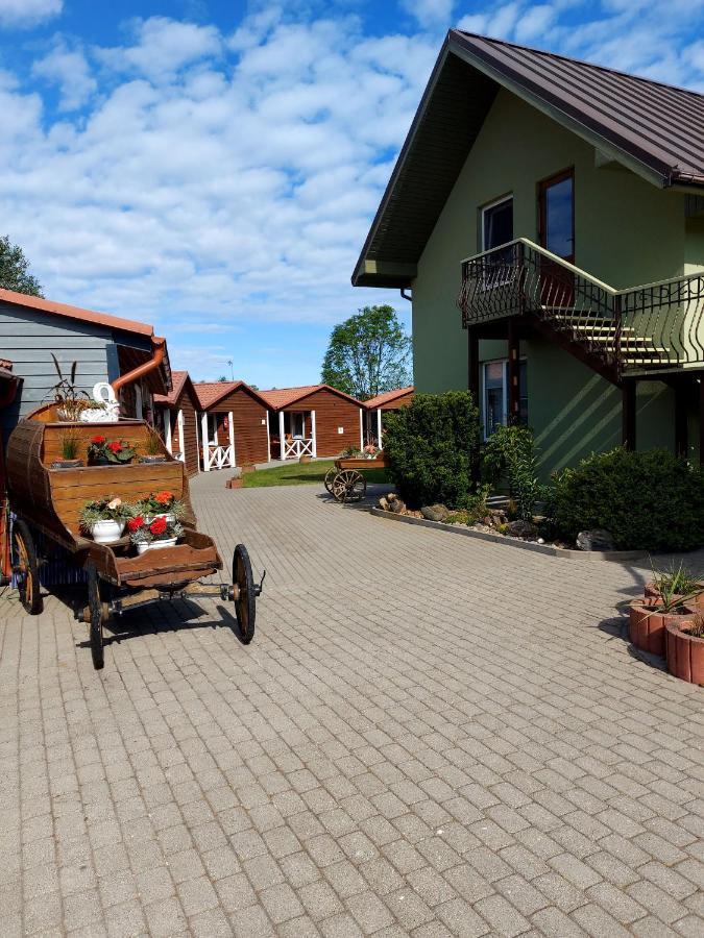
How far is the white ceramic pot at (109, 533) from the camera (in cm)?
599.6
